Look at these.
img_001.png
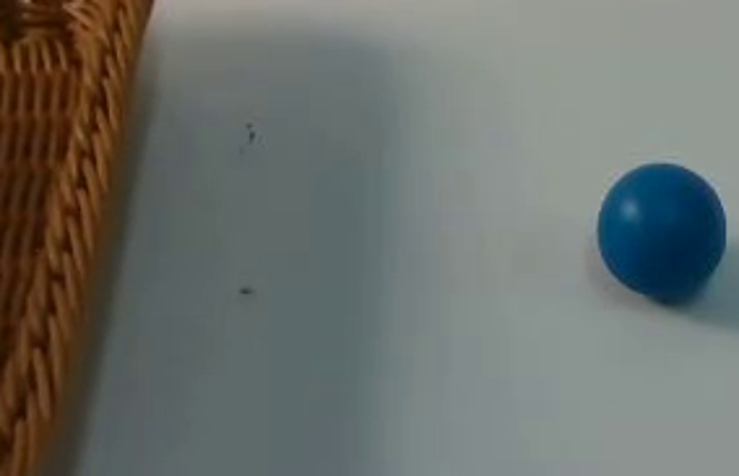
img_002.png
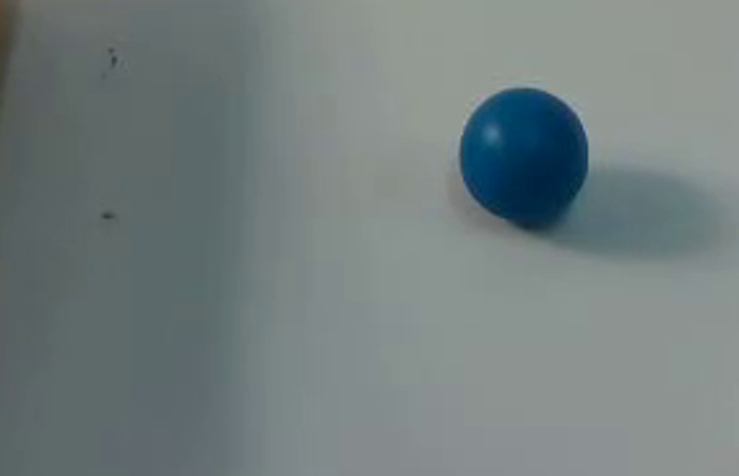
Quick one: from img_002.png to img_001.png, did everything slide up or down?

down

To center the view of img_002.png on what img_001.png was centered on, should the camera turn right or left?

left

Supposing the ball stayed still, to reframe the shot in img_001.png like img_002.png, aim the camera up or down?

down

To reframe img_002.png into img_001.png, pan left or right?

left

